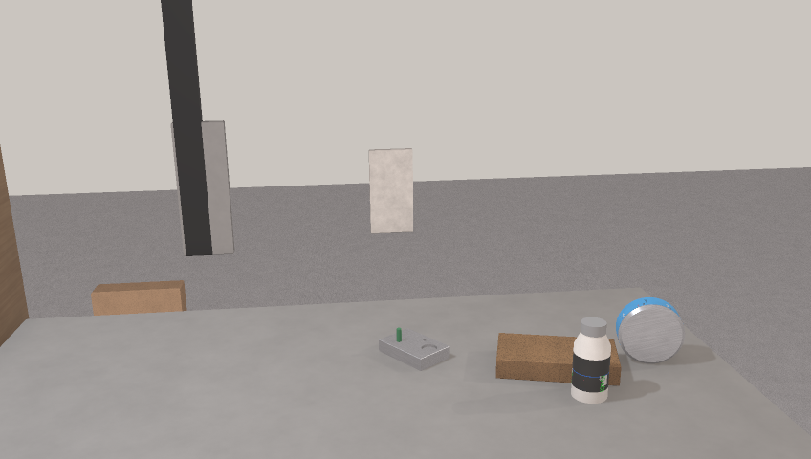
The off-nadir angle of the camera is 73 degrees.
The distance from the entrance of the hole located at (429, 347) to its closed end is 0.004 m.
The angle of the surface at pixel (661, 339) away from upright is 0 degrees.
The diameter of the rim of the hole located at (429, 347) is 0.021 m.
